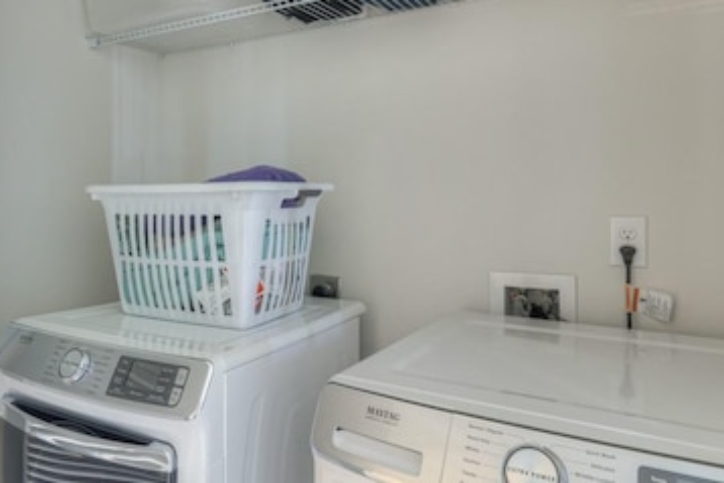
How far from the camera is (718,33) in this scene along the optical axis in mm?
1293

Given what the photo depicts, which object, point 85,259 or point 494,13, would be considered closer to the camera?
point 494,13

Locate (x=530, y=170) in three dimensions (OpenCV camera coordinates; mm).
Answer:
(400, -175, 1487)

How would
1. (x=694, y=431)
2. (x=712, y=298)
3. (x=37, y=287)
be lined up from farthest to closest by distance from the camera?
(x=37, y=287) > (x=712, y=298) > (x=694, y=431)

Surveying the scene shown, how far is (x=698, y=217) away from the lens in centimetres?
134

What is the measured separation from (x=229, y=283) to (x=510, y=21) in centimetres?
93

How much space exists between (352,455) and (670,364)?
1.91 ft

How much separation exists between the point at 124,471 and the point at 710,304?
1223 mm

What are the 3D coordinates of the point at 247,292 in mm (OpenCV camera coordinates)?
(-255, 109, 1291)

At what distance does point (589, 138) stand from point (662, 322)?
430 millimetres

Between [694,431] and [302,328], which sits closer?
[694,431]

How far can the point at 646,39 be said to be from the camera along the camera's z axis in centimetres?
135

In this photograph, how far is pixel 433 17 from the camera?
5.14 feet

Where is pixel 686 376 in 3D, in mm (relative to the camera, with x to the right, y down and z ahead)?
(507, 211, 1025)

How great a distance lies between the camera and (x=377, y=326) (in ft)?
5.56

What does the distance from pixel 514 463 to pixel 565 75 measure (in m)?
0.98

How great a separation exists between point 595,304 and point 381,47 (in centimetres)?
85

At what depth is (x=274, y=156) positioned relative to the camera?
1.81 m

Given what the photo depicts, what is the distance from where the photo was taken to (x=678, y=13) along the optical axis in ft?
4.33

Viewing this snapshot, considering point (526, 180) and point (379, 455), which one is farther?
point (526, 180)

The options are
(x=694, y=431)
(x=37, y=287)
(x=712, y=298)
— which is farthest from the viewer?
(x=37, y=287)

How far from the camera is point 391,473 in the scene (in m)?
0.85

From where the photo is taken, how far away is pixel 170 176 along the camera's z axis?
199 cm
